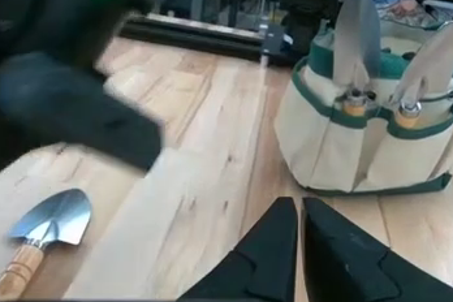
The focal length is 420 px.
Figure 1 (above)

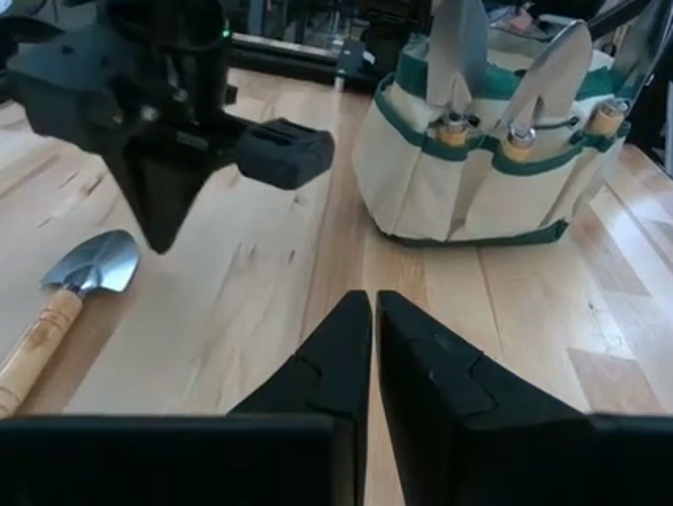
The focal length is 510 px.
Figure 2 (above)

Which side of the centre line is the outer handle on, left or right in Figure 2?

left

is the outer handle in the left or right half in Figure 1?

left

